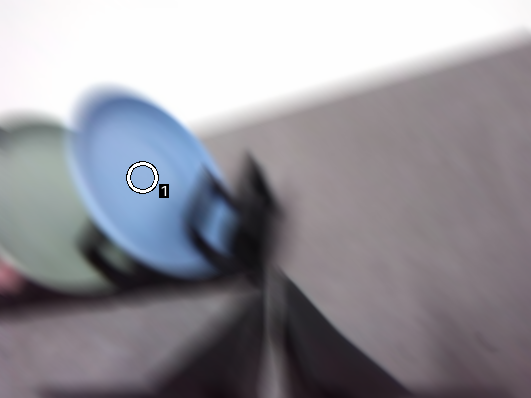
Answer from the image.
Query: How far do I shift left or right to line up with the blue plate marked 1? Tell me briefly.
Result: From here, 13.4 cm left.
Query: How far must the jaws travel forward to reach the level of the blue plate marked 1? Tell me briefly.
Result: 26.2 cm or so.
